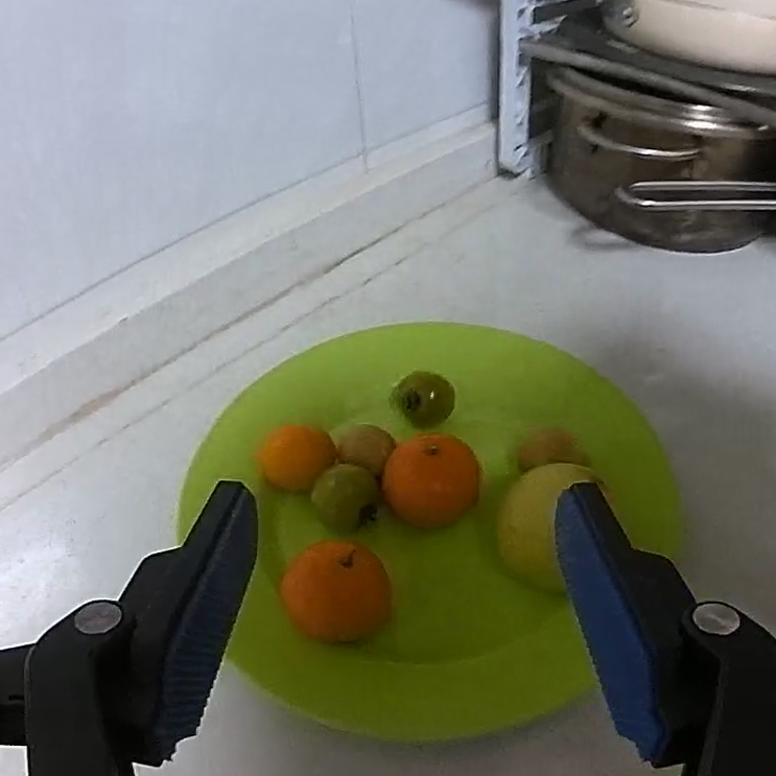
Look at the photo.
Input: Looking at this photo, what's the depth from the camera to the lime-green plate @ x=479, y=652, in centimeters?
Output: 22.5
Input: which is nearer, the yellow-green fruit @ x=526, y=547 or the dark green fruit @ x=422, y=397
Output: yellow-green fruit
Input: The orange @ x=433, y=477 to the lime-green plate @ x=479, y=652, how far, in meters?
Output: 0.074
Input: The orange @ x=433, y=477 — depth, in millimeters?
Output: 257
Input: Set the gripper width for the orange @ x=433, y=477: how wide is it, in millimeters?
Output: 41
